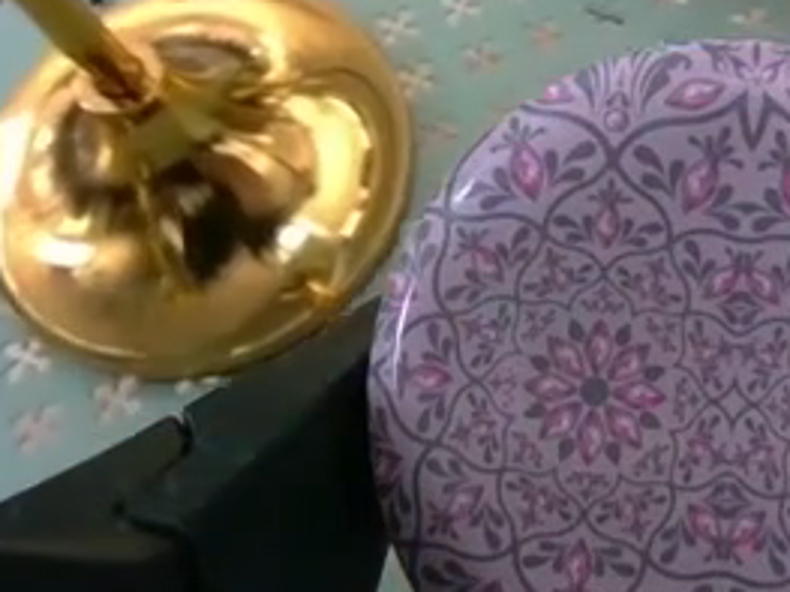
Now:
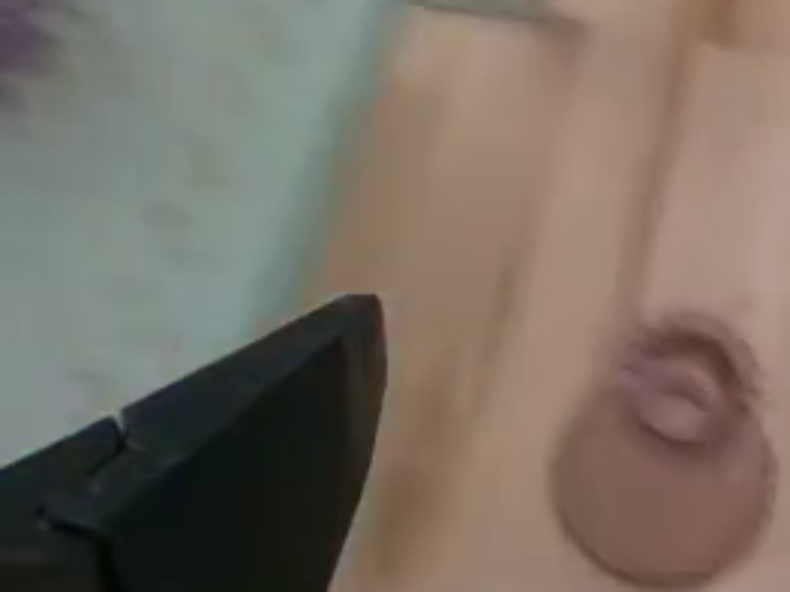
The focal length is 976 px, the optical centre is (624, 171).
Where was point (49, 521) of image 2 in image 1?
on the gripper
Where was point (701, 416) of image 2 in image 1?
out of view
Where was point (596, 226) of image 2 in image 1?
out of view
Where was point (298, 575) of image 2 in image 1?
on the gripper
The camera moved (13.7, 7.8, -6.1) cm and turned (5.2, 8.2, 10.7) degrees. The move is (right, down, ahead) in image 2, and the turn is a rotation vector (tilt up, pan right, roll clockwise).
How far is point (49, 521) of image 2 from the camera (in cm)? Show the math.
In image 1: it moves with the camera, so can't triangulate
Depth ~ 6.0 cm
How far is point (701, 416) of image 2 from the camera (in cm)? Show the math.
In image 1: out of view, so can't triangulate
Depth ~ 32.0 cm
